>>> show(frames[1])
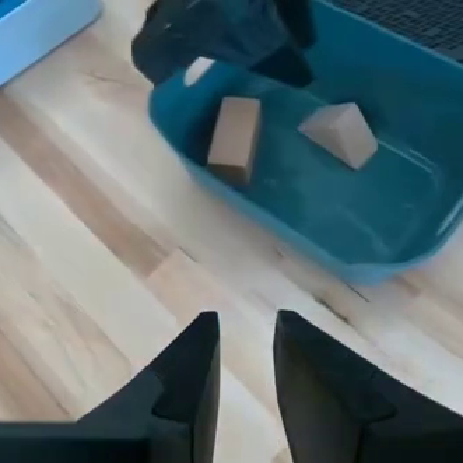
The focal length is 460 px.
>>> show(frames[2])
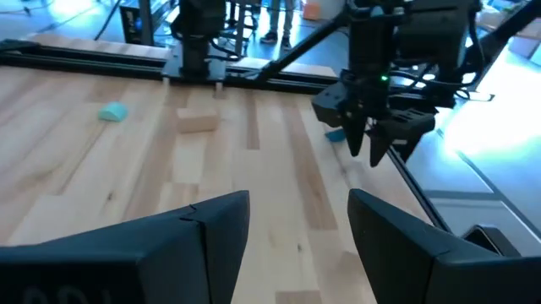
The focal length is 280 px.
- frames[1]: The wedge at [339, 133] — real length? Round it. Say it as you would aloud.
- Five centimetres
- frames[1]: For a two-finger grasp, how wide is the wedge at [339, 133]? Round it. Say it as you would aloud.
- Four centimetres
